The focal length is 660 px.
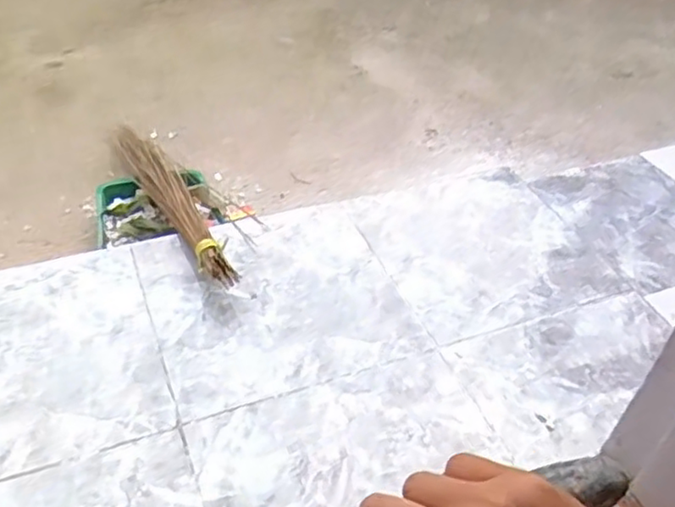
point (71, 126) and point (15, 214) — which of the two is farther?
point (71, 126)

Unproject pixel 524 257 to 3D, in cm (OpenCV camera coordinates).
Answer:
(33.6, 0.7, 118.8)

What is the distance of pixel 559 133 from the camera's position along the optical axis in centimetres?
170.1

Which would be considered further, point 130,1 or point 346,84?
point 130,1

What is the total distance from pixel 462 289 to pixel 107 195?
0.752 m

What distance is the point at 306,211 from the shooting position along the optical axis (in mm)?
1257

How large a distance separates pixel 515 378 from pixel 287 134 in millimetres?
928

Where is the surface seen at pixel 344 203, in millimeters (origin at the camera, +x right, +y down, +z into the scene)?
(13, -97, 1295)

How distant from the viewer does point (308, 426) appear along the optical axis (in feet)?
2.974

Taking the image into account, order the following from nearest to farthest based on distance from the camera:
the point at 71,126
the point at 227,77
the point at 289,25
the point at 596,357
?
the point at 596,357 → the point at 71,126 → the point at 227,77 → the point at 289,25

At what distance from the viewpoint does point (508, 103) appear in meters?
1.869

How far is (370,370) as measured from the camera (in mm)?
982

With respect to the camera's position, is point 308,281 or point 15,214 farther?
point 15,214

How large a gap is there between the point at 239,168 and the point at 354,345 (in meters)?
0.673

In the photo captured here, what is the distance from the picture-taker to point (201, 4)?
7.352ft

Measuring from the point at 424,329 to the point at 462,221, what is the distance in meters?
0.296

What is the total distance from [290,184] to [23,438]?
0.828 metres

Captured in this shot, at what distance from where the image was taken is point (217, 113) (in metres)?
1.703

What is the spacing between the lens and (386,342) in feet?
3.363

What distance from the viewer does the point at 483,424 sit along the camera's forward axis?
0.920m

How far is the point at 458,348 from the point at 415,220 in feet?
1.020

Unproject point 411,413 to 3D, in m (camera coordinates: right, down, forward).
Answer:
(0.104, 0.226, 0.934)

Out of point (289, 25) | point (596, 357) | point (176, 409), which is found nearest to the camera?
point (176, 409)
